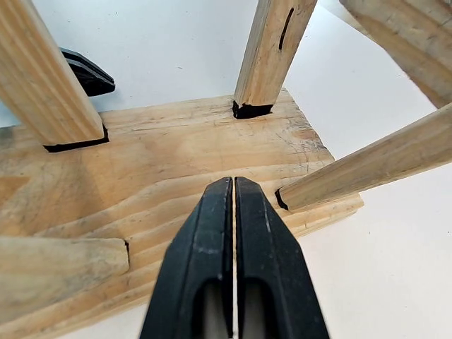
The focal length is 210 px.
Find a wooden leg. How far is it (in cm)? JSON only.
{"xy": [280, 22], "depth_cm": 13.6}
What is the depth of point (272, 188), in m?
0.155
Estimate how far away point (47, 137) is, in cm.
13.8
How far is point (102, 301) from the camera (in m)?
0.111
